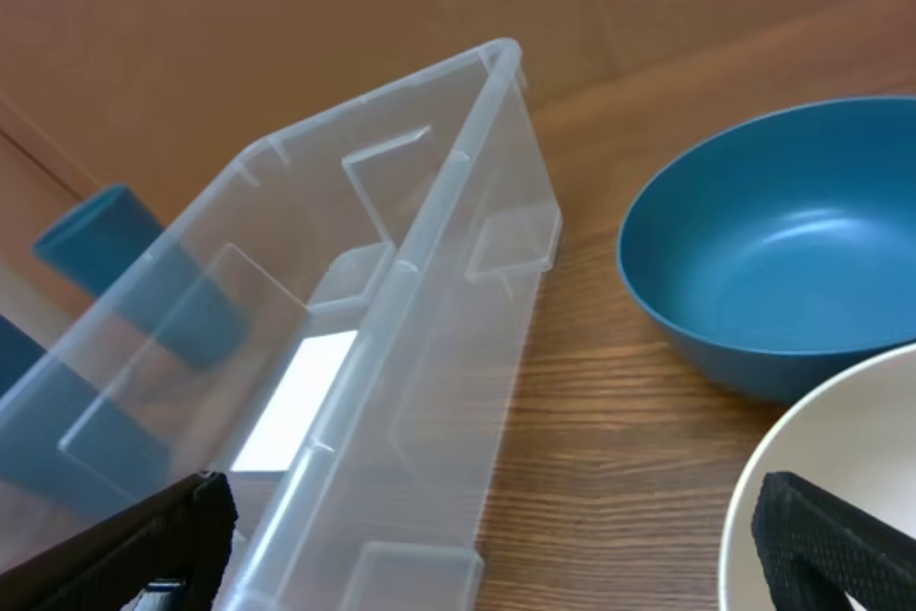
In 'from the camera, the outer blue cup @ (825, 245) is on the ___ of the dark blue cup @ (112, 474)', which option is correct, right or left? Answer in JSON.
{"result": "right"}
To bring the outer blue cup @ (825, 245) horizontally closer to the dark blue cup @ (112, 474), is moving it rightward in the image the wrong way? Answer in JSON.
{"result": "yes"}
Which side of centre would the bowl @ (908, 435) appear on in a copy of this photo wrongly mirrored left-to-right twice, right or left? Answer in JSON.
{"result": "right"}
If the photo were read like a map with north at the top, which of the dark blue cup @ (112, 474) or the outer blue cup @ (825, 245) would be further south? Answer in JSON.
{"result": "the dark blue cup"}
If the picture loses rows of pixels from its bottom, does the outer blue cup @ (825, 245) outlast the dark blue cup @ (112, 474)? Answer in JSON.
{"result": "yes"}
